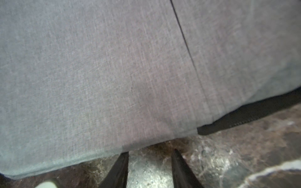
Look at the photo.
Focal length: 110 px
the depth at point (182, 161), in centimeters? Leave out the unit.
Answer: 7.7
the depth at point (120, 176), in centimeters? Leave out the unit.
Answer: 6.7
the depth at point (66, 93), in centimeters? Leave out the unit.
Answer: 9.8
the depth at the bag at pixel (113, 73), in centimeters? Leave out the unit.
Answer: 9.0
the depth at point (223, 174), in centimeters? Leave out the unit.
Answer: 9.5
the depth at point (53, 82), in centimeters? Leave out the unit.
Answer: 10.2
